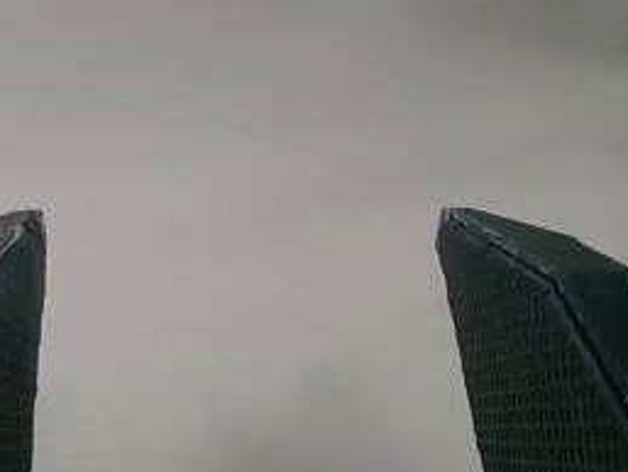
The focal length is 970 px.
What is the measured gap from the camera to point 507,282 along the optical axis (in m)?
0.090

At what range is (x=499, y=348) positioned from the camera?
0.092m

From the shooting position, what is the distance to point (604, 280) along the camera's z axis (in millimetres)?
81

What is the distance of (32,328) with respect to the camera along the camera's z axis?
0.088 meters

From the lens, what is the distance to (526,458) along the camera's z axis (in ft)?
0.286
